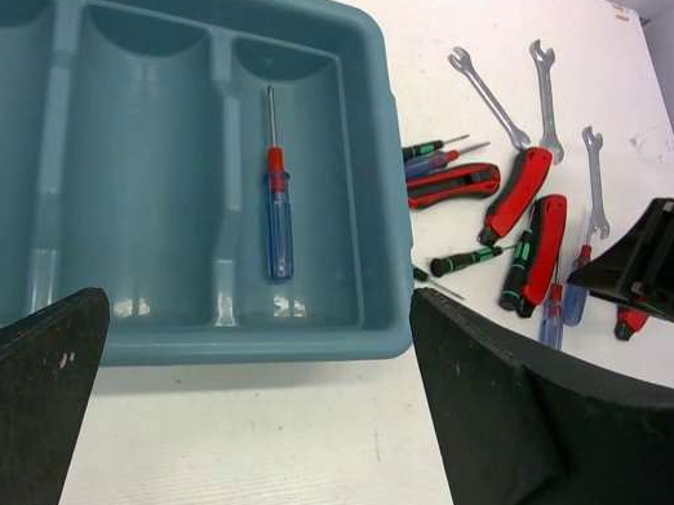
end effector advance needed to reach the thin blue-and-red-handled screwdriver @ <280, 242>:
0.185m
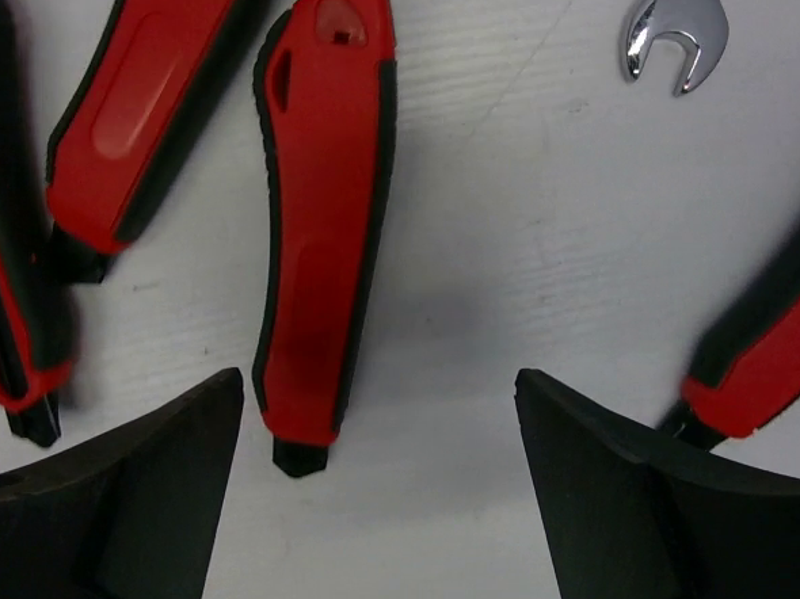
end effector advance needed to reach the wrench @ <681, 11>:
0.079m
